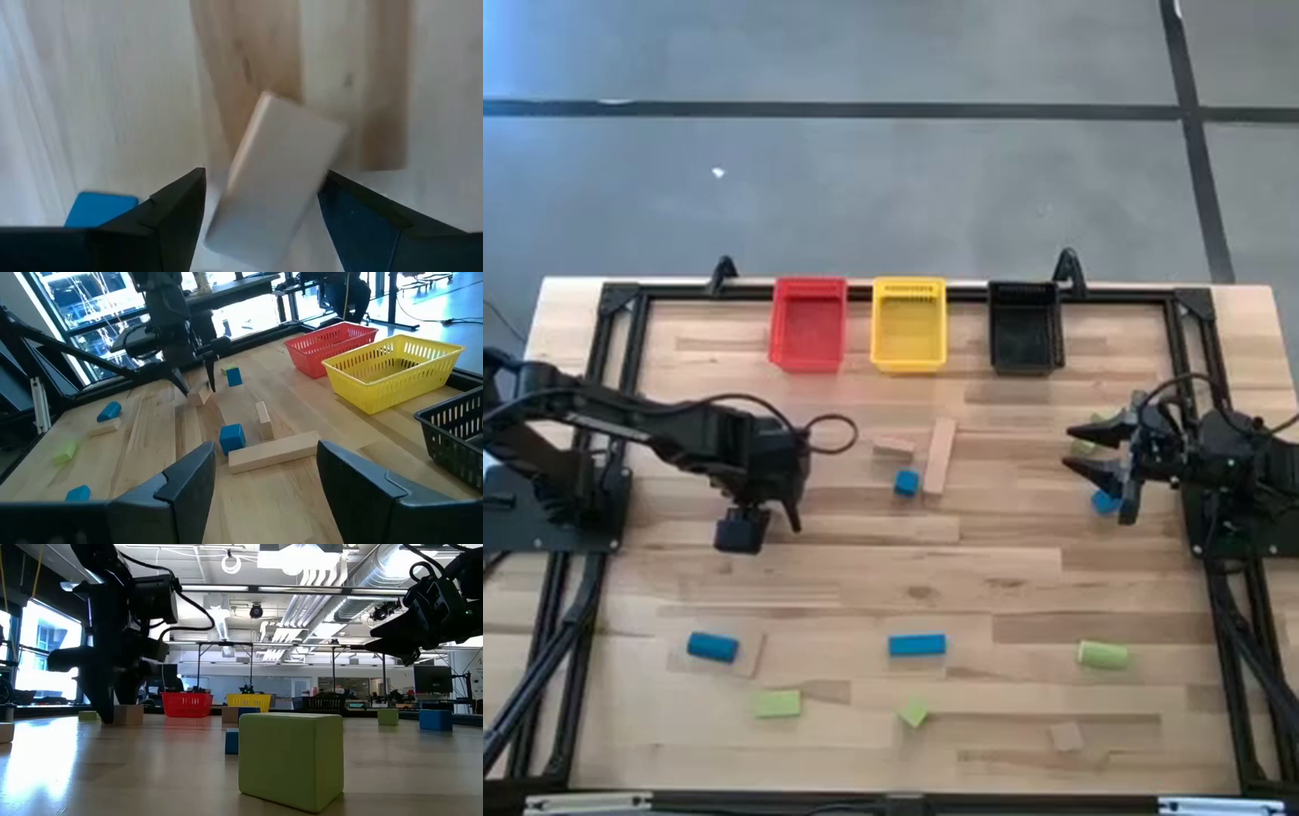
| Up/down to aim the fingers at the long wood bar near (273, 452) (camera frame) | Down. |
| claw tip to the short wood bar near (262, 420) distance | 9.4 inches. |
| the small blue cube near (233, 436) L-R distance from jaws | Left: 1.0 inches. |
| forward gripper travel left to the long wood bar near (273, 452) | 6.8 inches. |
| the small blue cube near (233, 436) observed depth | 12.9 inches. |
